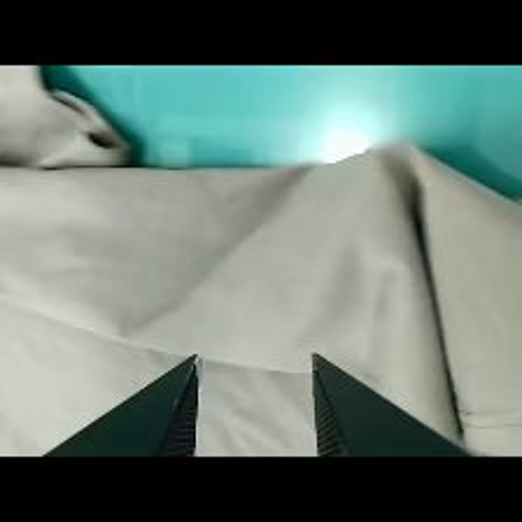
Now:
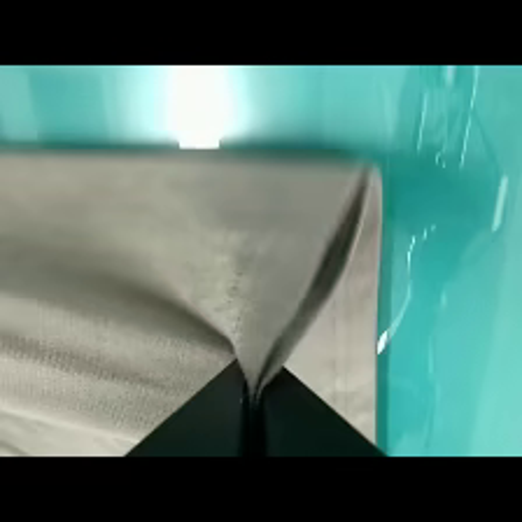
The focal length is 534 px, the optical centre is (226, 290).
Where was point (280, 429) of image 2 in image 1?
on the gripper
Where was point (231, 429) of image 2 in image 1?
on the gripper
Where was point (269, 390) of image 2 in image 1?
on the gripper
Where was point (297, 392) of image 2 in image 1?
on the gripper
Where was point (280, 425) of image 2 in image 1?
on the gripper
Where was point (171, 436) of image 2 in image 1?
on the gripper
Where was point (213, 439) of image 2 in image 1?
on the gripper
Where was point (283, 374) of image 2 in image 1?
on the gripper
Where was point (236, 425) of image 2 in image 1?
on the gripper
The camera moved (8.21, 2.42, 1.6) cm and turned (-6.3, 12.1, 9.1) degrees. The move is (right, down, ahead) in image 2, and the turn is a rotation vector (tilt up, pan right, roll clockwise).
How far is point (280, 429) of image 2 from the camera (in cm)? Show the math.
Same point in image 1: it moves with the camera, so can't triangulate
Estimated depth ≈ 11.6 cm
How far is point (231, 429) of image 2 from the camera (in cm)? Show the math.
Same point in image 1: it moves with the camera, so can't triangulate
Estimated depth ≈ 12.1 cm
